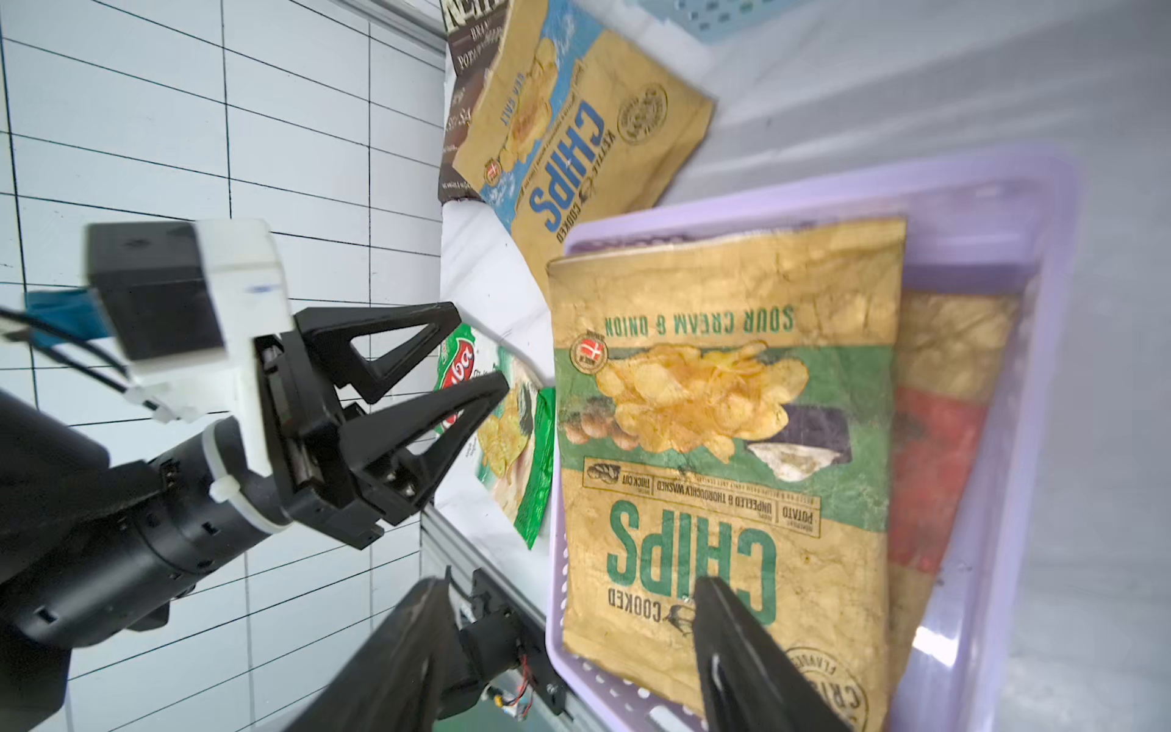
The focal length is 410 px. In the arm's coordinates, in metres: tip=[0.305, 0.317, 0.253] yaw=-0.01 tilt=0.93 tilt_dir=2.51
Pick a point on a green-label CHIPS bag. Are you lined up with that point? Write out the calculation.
Green-label CHIPS bag: pixel (721, 344)
Where the gripper would land if lowered vertically: (808, 482)
Offset right in the image ≈ -0.036 m
Offset up in the image ≈ 0.065 m
Image right, in the arm's axes = (cos(yaw), sin(yaw)) = (cos(-0.01), sin(-0.01)) = (1.000, -0.010)
Image up, in the arm's axes = (-sin(yaw), cos(yaw)) = (0.010, 1.000)
Move = offset right · image right + offset up · image up = -0.036 · (1.000, -0.010) + 0.065 · (0.010, 1.000) = (-0.035, 0.065) m
Goal = tip + move = (0.305, 0.317) + (-0.035, 0.065) = (0.270, 0.382) m
Distance to move = √((-0.035)² + 0.065²) = 0.074 m
Lined up (within 0.02 m)? 0.074 ≥ 0.02, so no
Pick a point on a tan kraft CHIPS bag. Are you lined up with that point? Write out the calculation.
Tan kraft CHIPS bag: pixel (587, 125)
Where the gripper would land if lowered vertically: (808, 482)
Offset right in the image ≈ -0.202 m
Offset up in the image ≈ 0.268 m
Image right, in the arm's axes = (cos(yaw), sin(yaw)) = (cos(-0.01), sin(-0.01)) = (1.000, -0.010)
Image up, in the arm's axes = (-sin(yaw), cos(yaw)) = (0.010, 1.000)
Move = offset right · image right + offset up · image up = -0.202 · (1.000, -0.010) + 0.268 · (0.010, 1.000) = (-0.199, 0.270) m
Goal = tip + move = (0.305, 0.317) + (-0.199, 0.270) = (0.106, 0.587) m
Distance to move = √((-0.199)² + 0.270²) = 0.335 m
Lined up (within 0.02 m)? 0.335 ≥ 0.02, so no
